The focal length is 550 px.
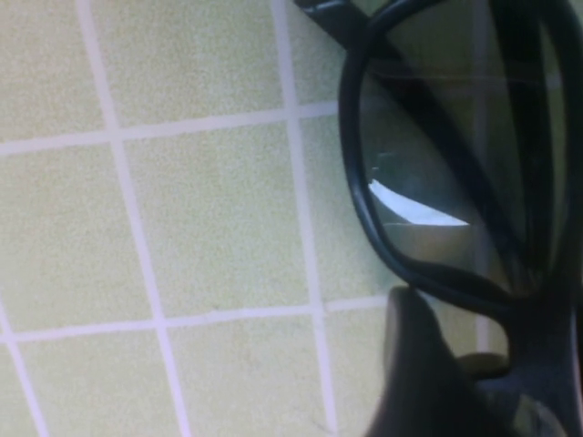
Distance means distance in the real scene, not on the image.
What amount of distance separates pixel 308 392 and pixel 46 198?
0.276 ft

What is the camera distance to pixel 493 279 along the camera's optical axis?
136 mm

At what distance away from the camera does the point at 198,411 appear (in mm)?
154

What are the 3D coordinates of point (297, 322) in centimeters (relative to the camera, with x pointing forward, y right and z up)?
(14.4, 0.2, -2.4)

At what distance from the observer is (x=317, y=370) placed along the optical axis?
14.9 cm

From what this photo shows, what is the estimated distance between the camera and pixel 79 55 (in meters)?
0.124

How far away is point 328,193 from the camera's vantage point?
133mm

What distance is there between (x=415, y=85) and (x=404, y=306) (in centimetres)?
5.3

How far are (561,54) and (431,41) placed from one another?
0.027 metres

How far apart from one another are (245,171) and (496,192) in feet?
0.193

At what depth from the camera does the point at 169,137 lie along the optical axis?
5.11 inches

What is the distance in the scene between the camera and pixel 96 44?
0.123 m

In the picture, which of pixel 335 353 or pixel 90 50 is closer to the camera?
pixel 90 50

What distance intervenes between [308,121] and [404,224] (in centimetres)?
3.4

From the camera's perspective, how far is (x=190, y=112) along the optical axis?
0.128 m

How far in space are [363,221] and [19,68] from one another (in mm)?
85

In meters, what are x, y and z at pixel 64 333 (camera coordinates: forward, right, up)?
(0.147, -0.060, -0.027)

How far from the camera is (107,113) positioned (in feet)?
0.421

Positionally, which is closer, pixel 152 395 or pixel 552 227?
pixel 552 227

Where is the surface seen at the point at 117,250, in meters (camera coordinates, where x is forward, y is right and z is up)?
(0.139, -0.043, -0.005)

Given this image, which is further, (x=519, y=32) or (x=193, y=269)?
(x=193, y=269)
